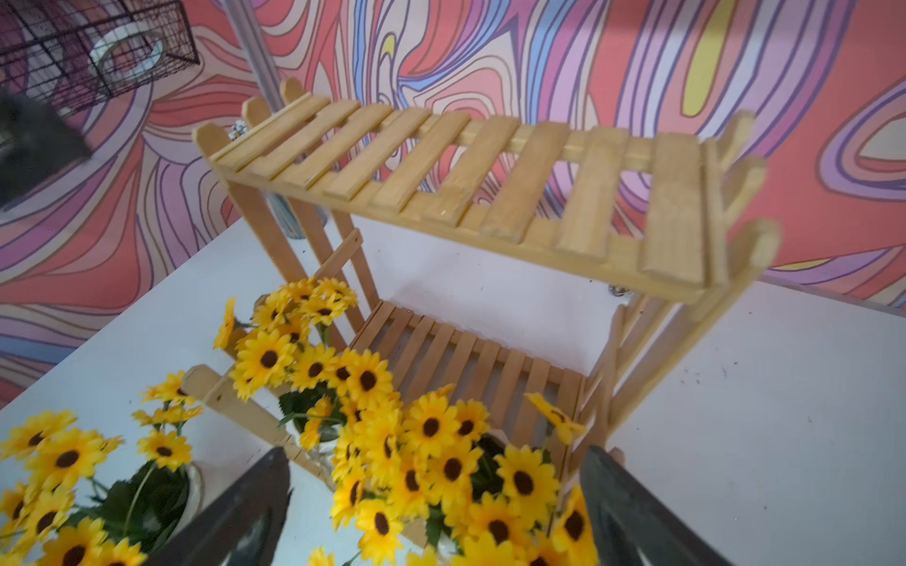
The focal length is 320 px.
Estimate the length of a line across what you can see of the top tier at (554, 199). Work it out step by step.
True span ≈ 26.7 cm
Endpoints: (244, 185), (741, 209)
Span in the image = √((741 − 244)² + (209 − 185)²) = 498 px
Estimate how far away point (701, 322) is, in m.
0.125
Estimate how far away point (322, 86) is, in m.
0.647
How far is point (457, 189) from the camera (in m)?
0.164
